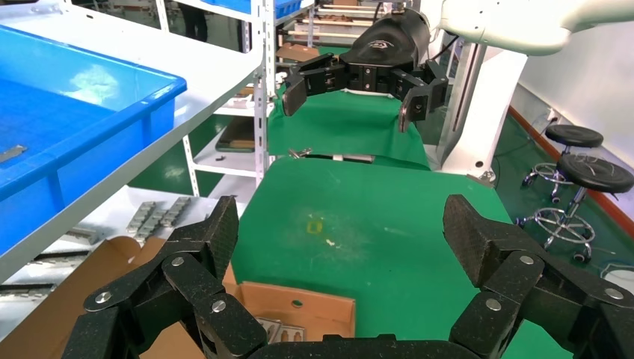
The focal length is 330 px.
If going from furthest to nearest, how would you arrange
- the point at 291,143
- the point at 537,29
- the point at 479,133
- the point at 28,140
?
the point at 479,133
the point at 291,143
the point at 537,29
the point at 28,140

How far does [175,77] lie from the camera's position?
1.367 feet

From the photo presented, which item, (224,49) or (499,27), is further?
(224,49)

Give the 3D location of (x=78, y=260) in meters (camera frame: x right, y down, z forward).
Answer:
(-0.533, 0.172, 0.718)

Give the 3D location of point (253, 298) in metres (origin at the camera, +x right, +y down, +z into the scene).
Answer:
(-0.101, 0.180, 0.507)

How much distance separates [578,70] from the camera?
8.616ft

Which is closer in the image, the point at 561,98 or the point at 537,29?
the point at 537,29

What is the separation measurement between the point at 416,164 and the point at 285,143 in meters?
0.551

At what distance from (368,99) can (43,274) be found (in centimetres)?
122.6

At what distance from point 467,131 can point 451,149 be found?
0.141 meters

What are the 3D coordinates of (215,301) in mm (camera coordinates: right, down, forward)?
(-28, 33, 89)

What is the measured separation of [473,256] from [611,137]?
289.8 cm

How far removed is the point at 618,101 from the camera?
2.218m

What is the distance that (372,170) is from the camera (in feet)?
2.946

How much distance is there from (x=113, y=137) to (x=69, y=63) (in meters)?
0.186

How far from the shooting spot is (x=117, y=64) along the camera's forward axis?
40.3 cm

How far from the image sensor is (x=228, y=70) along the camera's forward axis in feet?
2.100

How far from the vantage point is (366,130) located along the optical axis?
4.522ft

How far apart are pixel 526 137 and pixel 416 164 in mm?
2462

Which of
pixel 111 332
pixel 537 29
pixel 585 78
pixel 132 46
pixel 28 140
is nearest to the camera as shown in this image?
pixel 111 332

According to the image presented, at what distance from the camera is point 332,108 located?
133.2cm

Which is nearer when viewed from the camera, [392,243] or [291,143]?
[392,243]

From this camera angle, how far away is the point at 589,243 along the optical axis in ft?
6.302
